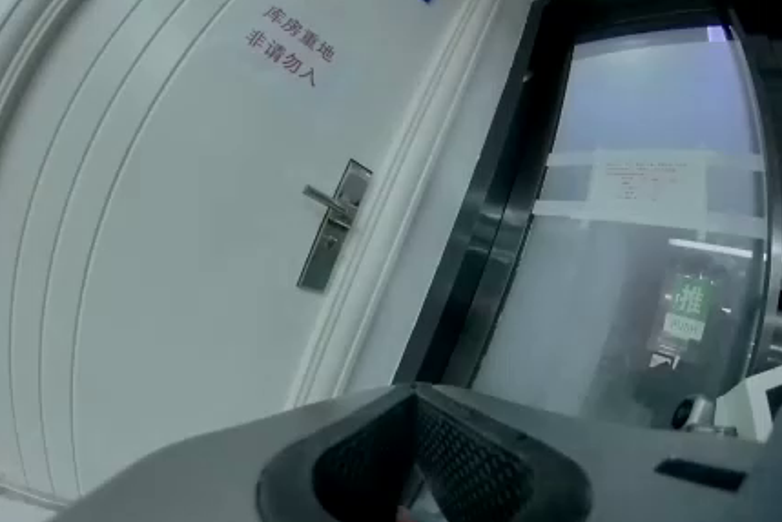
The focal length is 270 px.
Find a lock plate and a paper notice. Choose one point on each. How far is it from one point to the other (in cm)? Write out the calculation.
Lock plate: pixel (334, 223), depth ≈ 64.2 cm
Paper notice: pixel (283, 48), depth ≈ 49.8 cm
Difference in the image plane ≈ 39.9 cm
Depth difference = 64.2 - 49.8 = 14.4 cm
Distance = √(difference in the image plane² + depth difference²) = √(39.9² + 14.4²) = 42.4 cm
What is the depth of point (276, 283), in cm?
58.0
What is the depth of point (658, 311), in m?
0.544
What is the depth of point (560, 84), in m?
0.918
